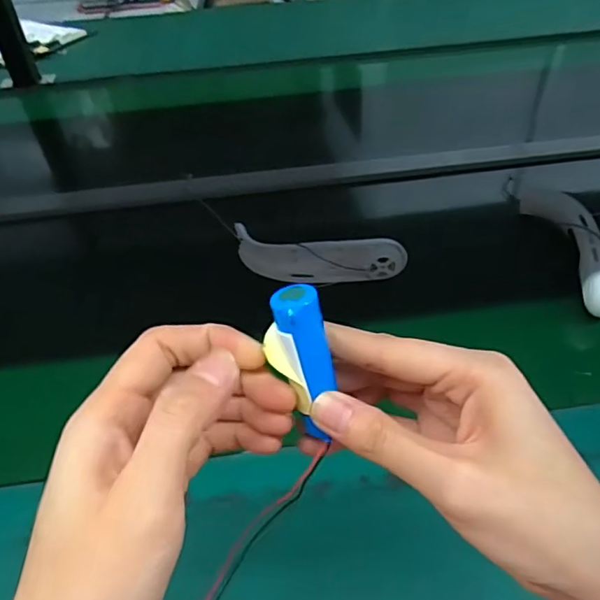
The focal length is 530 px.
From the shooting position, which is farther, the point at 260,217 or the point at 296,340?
the point at 260,217

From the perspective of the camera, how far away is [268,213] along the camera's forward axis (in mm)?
917

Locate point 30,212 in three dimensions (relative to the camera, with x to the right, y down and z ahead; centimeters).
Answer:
(-38.9, -12.7, 76.9)

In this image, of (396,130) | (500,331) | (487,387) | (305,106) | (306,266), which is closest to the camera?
(487,387)

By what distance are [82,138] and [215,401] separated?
1.937 metres

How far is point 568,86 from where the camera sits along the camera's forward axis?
1.574 metres

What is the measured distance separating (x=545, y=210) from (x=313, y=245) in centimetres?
28.8

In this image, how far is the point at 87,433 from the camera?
18.2cm

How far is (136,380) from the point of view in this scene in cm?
20.1

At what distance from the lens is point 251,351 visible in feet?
0.696

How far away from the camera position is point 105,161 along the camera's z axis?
6.667 ft

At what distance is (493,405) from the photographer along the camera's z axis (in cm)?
19.5

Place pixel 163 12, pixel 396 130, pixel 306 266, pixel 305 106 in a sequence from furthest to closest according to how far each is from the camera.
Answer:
pixel 305 106 > pixel 396 130 > pixel 163 12 > pixel 306 266

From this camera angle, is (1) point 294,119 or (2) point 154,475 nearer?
(2) point 154,475

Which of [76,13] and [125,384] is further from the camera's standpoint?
[76,13]

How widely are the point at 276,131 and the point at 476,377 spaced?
255.0 cm

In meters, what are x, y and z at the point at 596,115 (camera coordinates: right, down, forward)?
(0.894, -0.558, 1.607)

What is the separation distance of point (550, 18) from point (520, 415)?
5.241 feet

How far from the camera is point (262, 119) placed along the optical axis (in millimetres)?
2548

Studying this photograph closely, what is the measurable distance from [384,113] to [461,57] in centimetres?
30.2

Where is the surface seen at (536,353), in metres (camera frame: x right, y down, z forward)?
(0.289, 0.065, 0.649)

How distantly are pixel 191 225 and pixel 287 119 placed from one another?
136.3 cm

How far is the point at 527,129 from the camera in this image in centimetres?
169.9
